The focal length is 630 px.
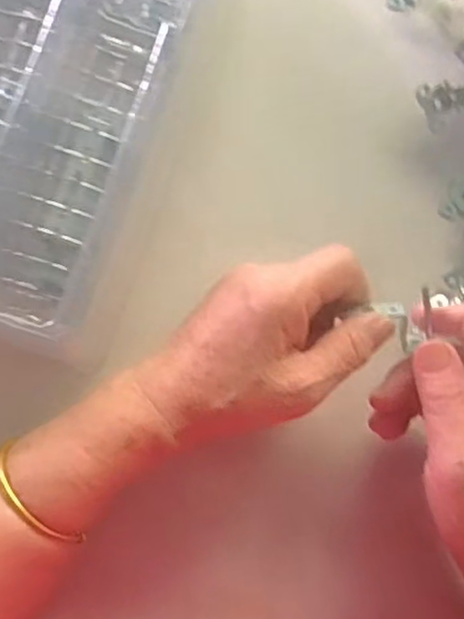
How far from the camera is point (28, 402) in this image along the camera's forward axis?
1.227 feet

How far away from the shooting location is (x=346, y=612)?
374mm

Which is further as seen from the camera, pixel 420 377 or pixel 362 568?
pixel 362 568

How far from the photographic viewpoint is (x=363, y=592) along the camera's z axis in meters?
0.376

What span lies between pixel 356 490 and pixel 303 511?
0.035 metres

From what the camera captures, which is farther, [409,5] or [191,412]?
[409,5]

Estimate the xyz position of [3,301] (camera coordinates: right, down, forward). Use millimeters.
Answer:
(-111, -3, 301)

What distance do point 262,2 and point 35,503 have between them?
0.354 metres

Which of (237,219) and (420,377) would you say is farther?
(237,219)

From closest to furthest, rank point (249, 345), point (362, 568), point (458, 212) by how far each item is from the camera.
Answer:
1. point (249, 345)
2. point (362, 568)
3. point (458, 212)

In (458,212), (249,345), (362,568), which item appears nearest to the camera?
(249,345)

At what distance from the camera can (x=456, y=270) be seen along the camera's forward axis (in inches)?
16.03

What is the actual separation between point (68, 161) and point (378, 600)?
31.1 cm

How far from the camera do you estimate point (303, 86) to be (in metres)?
0.435

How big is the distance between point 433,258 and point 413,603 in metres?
0.216

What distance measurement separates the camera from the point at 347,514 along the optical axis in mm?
380

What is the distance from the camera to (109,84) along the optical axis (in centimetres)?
32.6

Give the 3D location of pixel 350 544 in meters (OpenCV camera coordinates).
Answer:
(0.073, 0.146, 0.379)

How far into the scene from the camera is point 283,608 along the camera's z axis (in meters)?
0.365

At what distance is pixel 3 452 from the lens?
0.318m

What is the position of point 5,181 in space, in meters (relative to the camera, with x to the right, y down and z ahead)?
(-0.113, -0.063, 0.313)

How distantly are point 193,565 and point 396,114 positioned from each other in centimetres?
31.9

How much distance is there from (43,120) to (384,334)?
0.205 meters
